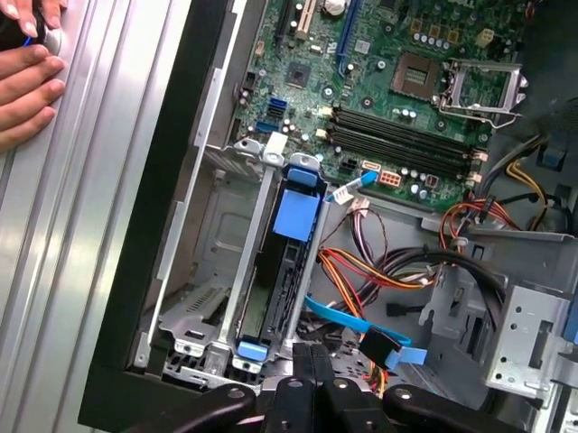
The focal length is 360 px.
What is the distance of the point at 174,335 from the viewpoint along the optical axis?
0.21 meters

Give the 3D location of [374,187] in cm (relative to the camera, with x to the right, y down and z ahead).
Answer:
(8.3, -3.3, 34.9)

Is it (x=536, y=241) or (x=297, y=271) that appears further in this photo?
(x=536, y=241)

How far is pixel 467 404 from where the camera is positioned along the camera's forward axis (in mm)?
267

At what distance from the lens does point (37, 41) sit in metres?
0.34

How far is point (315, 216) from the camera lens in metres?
0.21

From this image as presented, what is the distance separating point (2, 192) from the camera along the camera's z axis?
1.195 feet

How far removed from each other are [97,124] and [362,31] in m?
0.28

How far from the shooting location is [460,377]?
28.6 cm

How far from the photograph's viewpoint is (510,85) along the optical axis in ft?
1.06

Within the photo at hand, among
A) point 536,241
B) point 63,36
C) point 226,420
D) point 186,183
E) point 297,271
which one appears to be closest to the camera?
point 226,420

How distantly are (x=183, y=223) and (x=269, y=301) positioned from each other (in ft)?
0.22

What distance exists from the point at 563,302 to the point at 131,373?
0.25 m

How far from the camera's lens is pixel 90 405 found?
19.1cm

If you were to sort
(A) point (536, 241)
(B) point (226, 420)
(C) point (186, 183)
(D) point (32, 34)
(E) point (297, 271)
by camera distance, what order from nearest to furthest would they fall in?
1. (B) point (226, 420)
2. (C) point (186, 183)
3. (E) point (297, 271)
4. (A) point (536, 241)
5. (D) point (32, 34)

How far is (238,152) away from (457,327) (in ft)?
0.78

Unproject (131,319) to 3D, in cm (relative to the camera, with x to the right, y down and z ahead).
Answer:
(-8.5, 5.3, 19.1)

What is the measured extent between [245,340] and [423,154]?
0.24 metres

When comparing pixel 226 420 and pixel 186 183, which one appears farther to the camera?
pixel 186 183

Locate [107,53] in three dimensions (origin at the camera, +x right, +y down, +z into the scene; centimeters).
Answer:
(-18.6, -17.3, 36.3)

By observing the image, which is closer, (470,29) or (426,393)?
(426,393)

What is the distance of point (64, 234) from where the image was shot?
14.42 inches

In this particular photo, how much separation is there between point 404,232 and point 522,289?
160 mm
